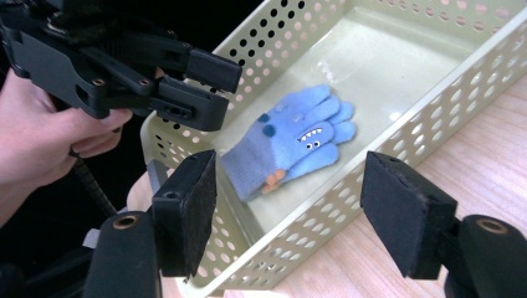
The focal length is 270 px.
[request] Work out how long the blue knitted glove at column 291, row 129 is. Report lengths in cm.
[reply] Roughly 13.0 centimeters.
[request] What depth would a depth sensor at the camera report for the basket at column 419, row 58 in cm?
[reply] Around 24.5 centimeters.
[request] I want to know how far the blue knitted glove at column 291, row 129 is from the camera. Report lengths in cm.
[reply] Roughly 25.8 centimeters from the viewpoint.
